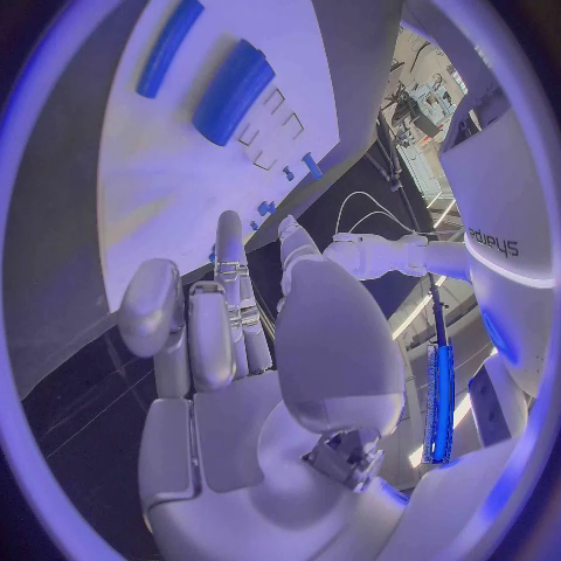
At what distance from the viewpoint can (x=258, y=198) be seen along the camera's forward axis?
289 mm

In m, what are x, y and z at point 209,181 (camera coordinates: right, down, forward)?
(-0.077, -0.093, 0.164)

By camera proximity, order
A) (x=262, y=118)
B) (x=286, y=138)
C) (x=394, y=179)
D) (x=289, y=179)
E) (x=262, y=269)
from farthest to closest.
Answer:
(x=262, y=269) > (x=394, y=179) > (x=289, y=179) > (x=286, y=138) > (x=262, y=118)

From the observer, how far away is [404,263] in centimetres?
40.9

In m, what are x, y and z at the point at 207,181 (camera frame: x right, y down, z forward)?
(-0.079, -0.092, 0.161)

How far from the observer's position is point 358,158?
575mm

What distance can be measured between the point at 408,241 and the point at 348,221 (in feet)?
1.181

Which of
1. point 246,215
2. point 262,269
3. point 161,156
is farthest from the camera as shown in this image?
point 262,269

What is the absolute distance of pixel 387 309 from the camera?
1123mm

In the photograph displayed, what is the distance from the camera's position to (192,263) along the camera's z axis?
1.031 ft

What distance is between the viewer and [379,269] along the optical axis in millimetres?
399

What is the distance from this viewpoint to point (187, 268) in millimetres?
314

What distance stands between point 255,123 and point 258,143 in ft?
0.074

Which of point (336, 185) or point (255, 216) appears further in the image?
point (336, 185)

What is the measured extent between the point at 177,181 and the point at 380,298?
53.48 inches

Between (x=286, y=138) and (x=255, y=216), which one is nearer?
(x=286, y=138)

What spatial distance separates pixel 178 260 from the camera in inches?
9.80

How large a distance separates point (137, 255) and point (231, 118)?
0.561 feet

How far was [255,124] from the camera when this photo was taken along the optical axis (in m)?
0.126

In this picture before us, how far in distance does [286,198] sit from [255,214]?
125 millimetres

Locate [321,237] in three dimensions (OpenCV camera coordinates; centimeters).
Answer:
(24.7, -18.0, 80.7)

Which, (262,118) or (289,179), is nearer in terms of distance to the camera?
(262,118)

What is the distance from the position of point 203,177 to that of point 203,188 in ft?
0.054
